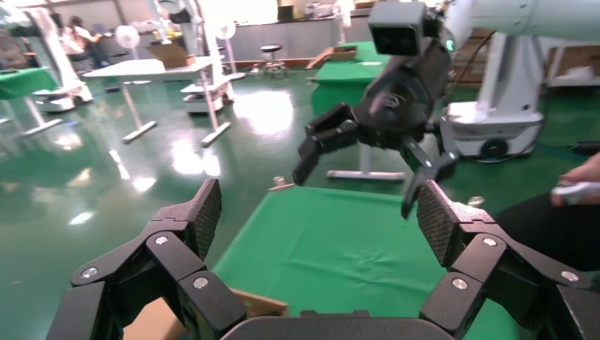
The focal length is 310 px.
Report the depth value at pixel 262,239. (Unit: cm) approximately 77.0cm
Is pixel 582,158 less than 120cm away from where the picture was taken? no
How far is pixel 182,61 from where the picture was taken? (Unit: cm) approximately 274.7cm
Find the depth of pixel 244,257. (Unit: cm) approximately 72.5cm
Not the pixel distance, the real one: how far is pixel 305,294 from pixel 262,239? (Unit: cm) approximately 19.4cm
Pick the farther one: pixel 292,237 or pixel 196,106. pixel 196,106
Depth of pixel 305,294 from the viewer? (Unit: cm) approximately 63.1cm
